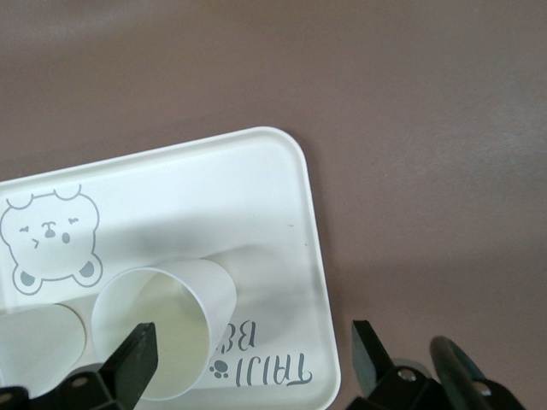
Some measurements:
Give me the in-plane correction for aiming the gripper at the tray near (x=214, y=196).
3.7 cm left, 5.5 cm up
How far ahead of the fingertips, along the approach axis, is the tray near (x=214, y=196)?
11.0 cm
